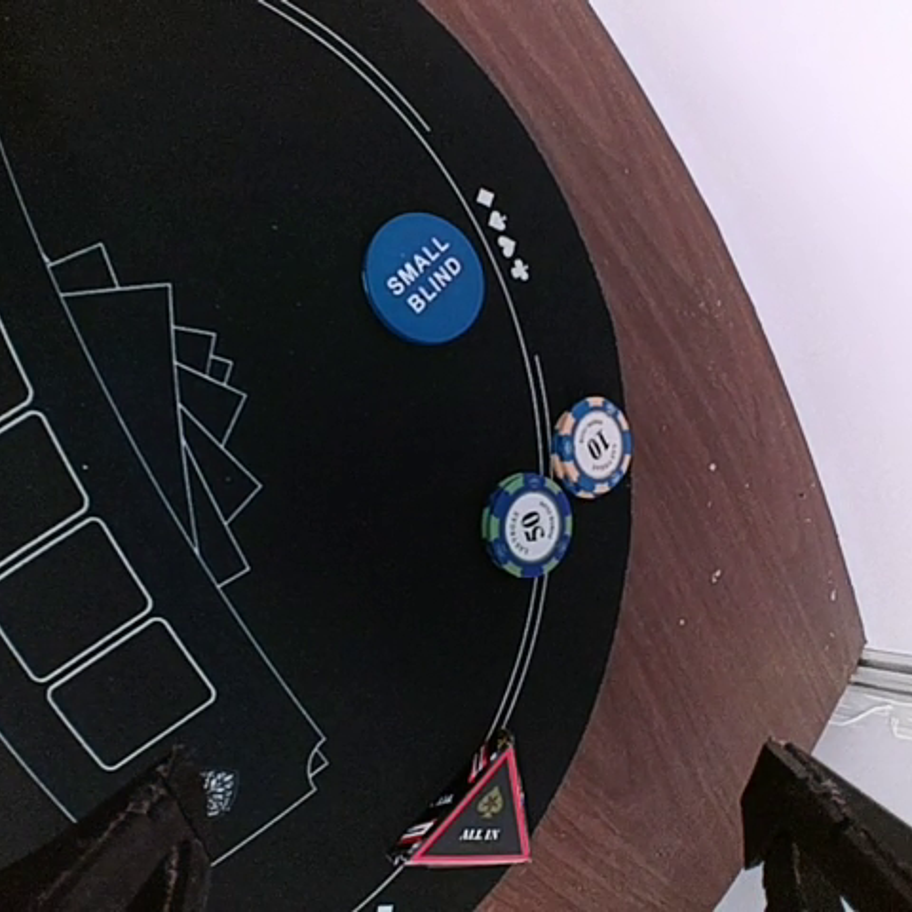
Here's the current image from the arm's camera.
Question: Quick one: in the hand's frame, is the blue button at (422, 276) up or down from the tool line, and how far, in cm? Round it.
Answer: 5 cm up

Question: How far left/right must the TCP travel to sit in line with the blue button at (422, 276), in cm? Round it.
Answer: 2 cm left

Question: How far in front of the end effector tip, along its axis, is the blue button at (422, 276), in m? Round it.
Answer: 0.17 m

